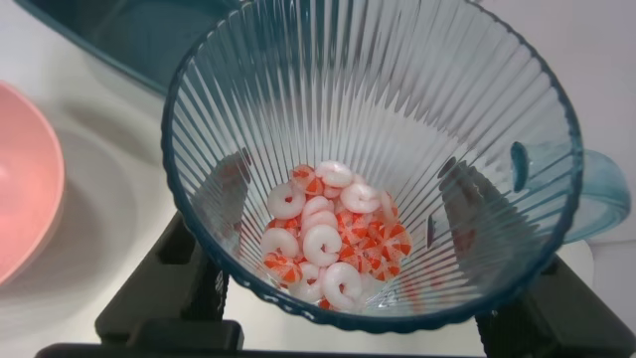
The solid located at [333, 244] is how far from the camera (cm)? 12.9
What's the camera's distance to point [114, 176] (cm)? 26.0
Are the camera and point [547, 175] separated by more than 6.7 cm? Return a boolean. true
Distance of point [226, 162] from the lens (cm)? 11.0
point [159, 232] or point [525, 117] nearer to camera point [525, 117]
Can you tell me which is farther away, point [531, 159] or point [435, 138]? point [435, 138]
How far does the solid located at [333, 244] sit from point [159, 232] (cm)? 18.9
